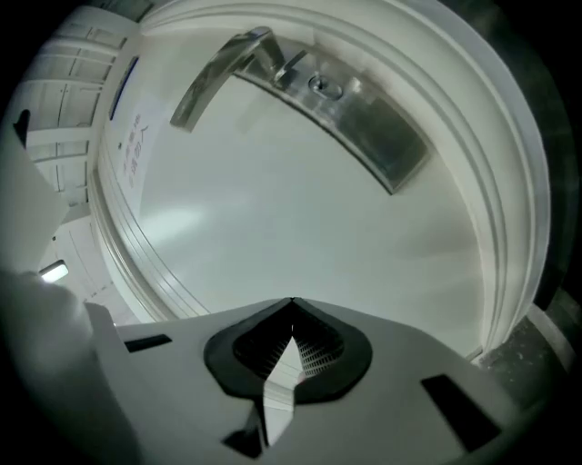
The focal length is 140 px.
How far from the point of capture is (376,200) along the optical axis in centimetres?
13.3

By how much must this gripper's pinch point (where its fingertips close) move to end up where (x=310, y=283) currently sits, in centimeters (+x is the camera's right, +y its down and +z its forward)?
(3.2, 2.1, 7.9)

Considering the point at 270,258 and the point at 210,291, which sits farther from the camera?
the point at 210,291

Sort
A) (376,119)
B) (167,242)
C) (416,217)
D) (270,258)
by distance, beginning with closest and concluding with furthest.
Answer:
(376,119)
(416,217)
(270,258)
(167,242)

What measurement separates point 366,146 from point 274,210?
0.124 metres

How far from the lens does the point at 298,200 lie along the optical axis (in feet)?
0.502

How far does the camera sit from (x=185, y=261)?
24.4 cm

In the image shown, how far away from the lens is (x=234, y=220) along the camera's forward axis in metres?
0.182

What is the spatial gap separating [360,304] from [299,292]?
9.5 centimetres

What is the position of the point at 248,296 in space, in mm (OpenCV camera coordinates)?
(-79, 116, 225)

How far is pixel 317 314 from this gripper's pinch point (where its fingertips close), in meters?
0.034

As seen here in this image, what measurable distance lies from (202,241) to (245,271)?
9.3 cm

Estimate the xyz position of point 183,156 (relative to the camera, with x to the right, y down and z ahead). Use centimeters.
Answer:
(-17.7, -12.1, 16.9)

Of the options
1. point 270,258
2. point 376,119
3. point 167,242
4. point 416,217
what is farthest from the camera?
point 167,242

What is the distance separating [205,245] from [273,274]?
0.130 metres

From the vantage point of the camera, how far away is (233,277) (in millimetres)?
219

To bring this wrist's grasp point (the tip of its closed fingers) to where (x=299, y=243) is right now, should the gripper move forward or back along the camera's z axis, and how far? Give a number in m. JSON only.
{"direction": "forward", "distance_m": 0.063}

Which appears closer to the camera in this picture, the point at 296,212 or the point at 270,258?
the point at 296,212

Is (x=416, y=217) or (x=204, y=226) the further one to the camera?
(x=204, y=226)

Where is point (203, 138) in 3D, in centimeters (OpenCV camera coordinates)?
(-12.9, -13.4, 15.3)

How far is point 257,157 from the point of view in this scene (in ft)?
0.483

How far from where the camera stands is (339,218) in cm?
14.9

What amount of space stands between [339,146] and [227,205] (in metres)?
0.157

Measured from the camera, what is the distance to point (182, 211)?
202mm

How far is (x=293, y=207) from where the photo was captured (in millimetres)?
157

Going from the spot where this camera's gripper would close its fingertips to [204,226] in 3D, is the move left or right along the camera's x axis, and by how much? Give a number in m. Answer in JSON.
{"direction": "left", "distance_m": 0.138}

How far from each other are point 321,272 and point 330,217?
7.6 centimetres
